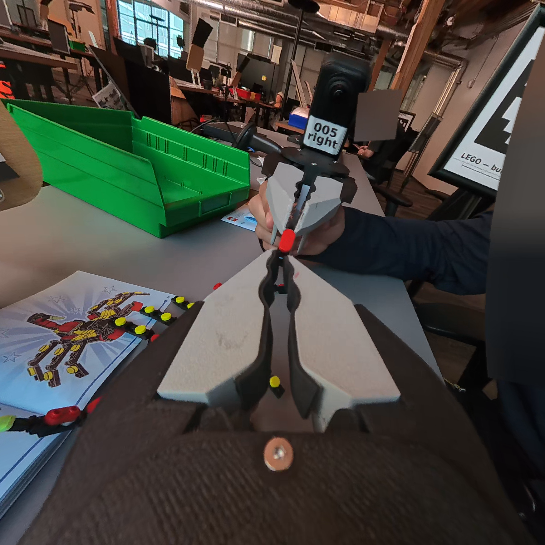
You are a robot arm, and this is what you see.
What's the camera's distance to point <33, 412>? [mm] 156 mm.
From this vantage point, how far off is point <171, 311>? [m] 0.248 m.
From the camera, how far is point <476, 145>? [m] 0.563 m.
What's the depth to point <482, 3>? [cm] 391.3 cm.
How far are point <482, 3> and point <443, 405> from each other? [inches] 259.1 in.
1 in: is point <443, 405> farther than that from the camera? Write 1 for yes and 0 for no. 1
